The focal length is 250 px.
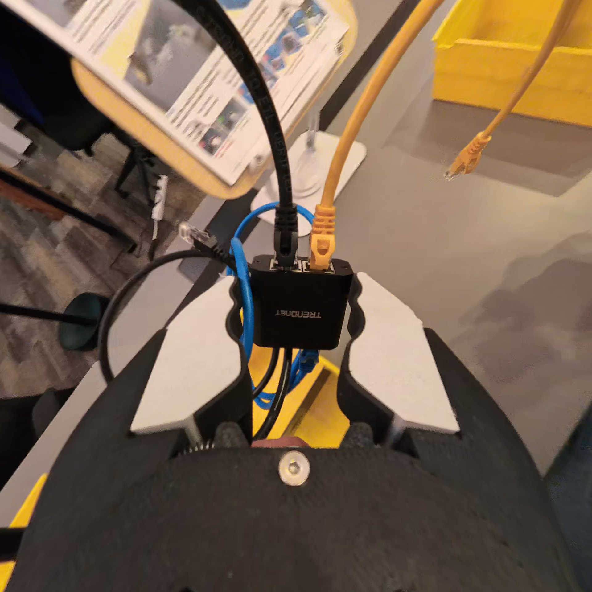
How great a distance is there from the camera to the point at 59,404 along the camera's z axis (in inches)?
27.59

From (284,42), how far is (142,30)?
17.3 centimetres

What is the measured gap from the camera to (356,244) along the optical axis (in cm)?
45.1

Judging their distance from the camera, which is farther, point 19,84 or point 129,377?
point 19,84

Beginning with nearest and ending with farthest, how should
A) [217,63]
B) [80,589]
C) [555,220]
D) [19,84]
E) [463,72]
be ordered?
[80,589]
[217,63]
[555,220]
[463,72]
[19,84]

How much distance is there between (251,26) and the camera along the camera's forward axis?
1.063 ft

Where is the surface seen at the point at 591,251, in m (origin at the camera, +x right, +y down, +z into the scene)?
(0.400, -0.061, 0.336)

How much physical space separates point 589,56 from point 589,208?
18.4cm

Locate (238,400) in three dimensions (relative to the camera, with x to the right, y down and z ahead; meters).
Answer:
(-0.016, 0.030, 0.071)

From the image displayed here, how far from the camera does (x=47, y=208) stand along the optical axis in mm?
2012

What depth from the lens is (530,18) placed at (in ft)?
1.441

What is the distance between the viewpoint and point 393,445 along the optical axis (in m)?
0.064

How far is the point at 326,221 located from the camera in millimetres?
115

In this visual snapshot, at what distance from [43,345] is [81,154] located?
71.15 inches

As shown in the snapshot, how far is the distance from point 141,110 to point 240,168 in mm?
129

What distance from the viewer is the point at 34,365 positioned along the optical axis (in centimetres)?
172.6

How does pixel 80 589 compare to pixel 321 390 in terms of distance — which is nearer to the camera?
pixel 80 589
